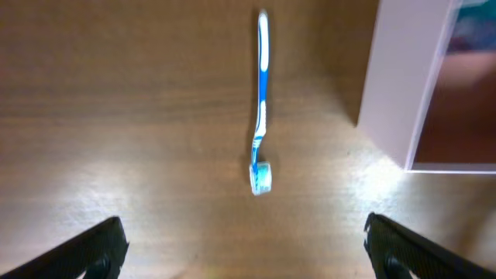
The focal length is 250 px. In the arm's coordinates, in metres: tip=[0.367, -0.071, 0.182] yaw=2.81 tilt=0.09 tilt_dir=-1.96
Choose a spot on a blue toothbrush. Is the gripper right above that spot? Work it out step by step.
Blue toothbrush: pixel (260, 173)
Where the gripper would land: (247, 109)
Offset right in the image: about 0.016 m
Offset up in the image: about -0.074 m
Image right, in the arm's axes = (cos(yaw), sin(yaw)) = (cos(2.81), sin(2.81)) = (-0.946, 0.326)
Image up, in the arm's axes = (-sin(yaw), cos(yaw)) = (-0.326, -0.946)
Move = offset right * image right + offset up * image up = 0.016 * (-0.946, 0.326) + (-0.074) * (-0.326, -0.946) = (0.009, 0.075) m
Goal = tip + move = (0.367, -0.071) + (0.009, 0.075) = (0.376, 0.004) m
Distance to move = sqrt(0.009^2 + 0.075^2) = 0.076 m
Lined up (within 0.02 m)? 0.076 >= 0.02, so no
